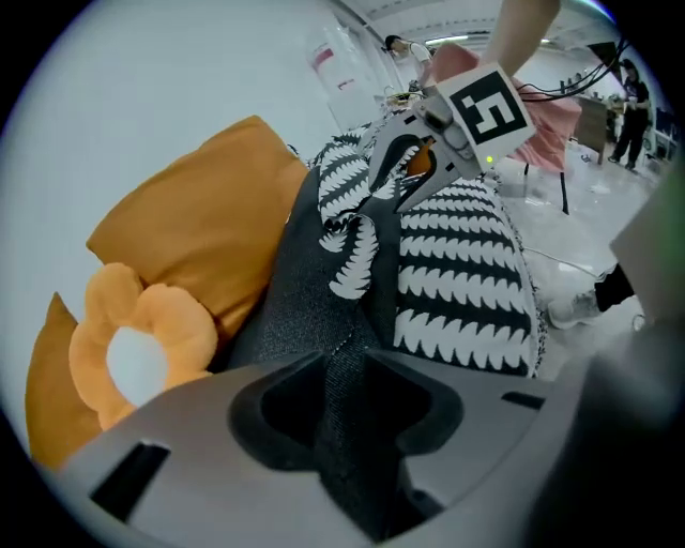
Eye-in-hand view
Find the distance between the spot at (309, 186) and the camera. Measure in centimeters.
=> Its depth is about 34.2 centimeters.
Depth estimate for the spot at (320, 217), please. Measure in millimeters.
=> Approximately 314 millimeters.
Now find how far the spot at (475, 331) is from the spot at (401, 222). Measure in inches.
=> I'd say 8.5 inches.
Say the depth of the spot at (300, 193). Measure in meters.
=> It's 0.332 meters away.
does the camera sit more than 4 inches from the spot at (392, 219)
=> yes
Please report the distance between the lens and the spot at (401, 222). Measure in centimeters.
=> Depth: 28.1 centimeters.
